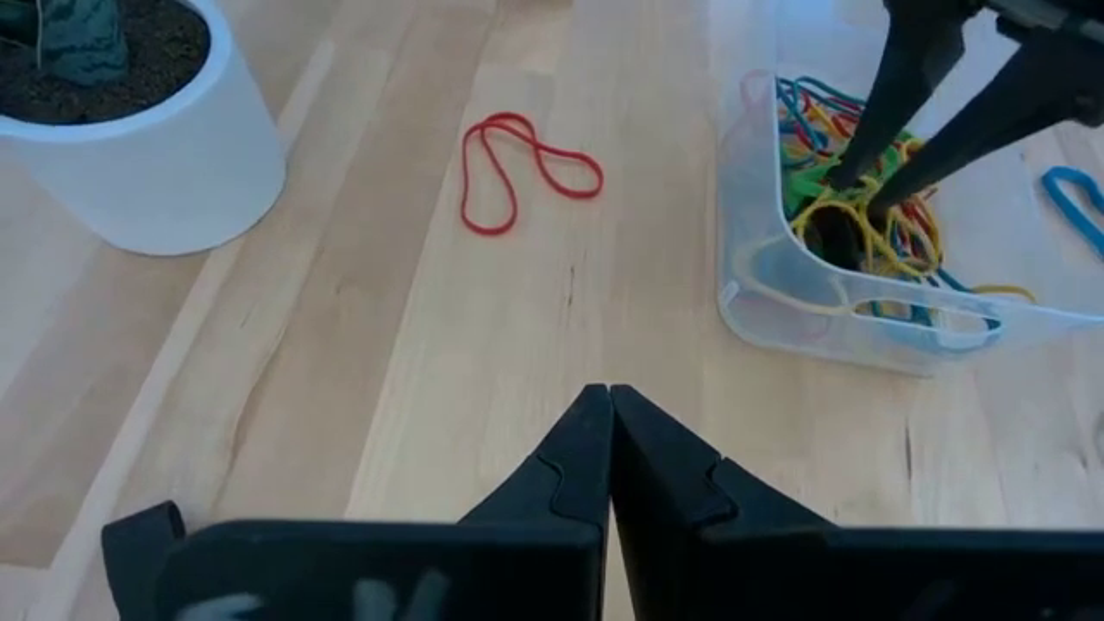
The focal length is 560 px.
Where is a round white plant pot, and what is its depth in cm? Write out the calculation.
Location: (166, 175)
Opposite edges: (68, 207), (257, 91)
Size in the image = sqrt((257 - 68)^2 + (207 - 91)^2) = 222 px
True size: about 8.9 cm
Depth = focal length * true size / size in the image = 560 * 8.9 / 222 = 22.5 cm
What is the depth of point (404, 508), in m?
0.217
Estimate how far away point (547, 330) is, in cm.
25.9
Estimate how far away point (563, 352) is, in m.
0.254
